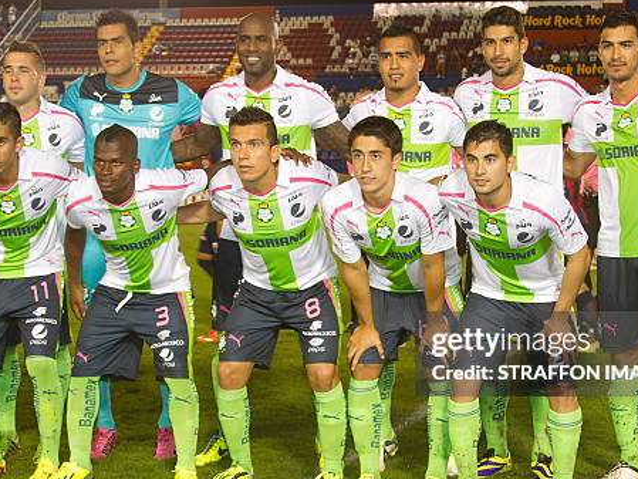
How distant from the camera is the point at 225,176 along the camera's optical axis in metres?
5.70

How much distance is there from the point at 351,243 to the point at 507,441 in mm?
1998

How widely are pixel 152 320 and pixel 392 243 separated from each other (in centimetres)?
126

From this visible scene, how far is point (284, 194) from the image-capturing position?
5.59m

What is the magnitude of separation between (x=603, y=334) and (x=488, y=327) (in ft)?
2.51

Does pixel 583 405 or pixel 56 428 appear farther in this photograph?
pixel 583 405

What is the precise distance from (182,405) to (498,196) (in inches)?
73.4

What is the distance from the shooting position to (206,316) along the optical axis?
12149 mm

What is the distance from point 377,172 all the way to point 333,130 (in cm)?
124

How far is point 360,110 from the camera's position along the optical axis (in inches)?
252

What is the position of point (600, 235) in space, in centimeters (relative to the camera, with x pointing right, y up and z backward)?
(142, 2, -579)

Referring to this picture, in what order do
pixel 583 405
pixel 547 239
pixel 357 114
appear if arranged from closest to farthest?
1. pixel 547 239
2. pixel 357 114
3. pixel 583 405

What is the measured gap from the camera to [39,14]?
38833mm

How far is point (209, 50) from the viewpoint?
3659 cm

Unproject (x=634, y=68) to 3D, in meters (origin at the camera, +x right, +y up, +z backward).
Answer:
(1.56, 0.84, -5.66)

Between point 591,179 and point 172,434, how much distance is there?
4444 millimetres

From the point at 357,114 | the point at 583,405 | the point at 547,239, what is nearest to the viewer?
the point at 547,239

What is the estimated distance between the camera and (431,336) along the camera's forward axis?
5482 millimetres

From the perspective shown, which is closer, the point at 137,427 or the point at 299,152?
the point at 299,152

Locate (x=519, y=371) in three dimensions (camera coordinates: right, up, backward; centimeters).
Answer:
(94, -62, -534)

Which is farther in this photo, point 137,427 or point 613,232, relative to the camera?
point 137,427

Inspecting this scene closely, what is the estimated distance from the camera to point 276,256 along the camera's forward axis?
18.5 feet

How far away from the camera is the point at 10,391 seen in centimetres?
635
